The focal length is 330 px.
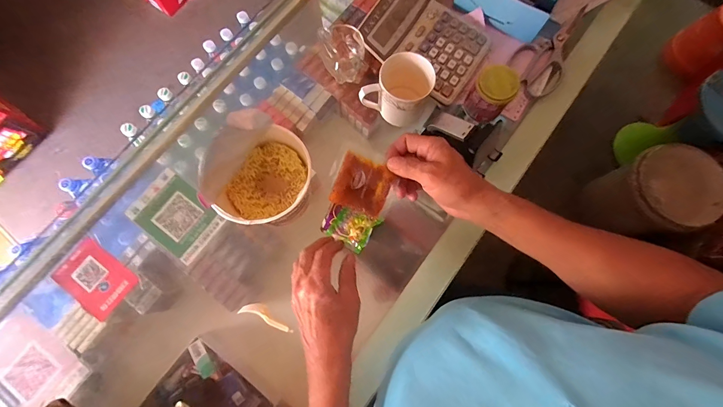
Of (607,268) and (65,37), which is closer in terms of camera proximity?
(607,268)

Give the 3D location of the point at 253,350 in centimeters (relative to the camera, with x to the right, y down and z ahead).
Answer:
(-24.2, 33.0, 73.4)

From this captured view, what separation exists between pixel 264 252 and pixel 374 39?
0.443 meters

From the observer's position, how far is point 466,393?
0.850 ft

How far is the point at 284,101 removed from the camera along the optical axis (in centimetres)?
75.3

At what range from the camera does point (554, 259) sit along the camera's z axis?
372 mm

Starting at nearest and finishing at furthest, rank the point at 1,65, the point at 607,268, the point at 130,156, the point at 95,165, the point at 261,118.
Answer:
the point at 607,268 < the point at 261,118 < the point at 130,156 < the point at 95,165 < the point at 1,65

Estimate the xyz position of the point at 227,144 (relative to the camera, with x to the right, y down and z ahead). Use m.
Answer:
(-0.147, -0.065, 0.361)

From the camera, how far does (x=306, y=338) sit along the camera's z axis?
373 millimetres

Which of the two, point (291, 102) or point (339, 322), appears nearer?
point (339, 322)

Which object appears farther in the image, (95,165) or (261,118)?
(95,165)

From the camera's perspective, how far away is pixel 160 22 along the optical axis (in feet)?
6.111

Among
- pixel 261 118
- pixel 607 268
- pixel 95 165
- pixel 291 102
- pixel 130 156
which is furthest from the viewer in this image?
pixel 95 165

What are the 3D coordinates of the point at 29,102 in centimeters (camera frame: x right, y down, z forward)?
(-183.6, -56.0, 181.4)

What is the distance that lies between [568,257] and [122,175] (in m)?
0.675

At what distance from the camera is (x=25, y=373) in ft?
1.555

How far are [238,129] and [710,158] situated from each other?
5.146ft

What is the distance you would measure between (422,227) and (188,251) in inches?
17.36

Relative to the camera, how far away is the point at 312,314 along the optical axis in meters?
0.368

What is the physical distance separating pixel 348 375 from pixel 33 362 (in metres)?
0.471

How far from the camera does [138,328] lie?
711 mm

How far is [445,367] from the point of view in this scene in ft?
1.000

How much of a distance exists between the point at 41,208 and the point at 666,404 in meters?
2.263
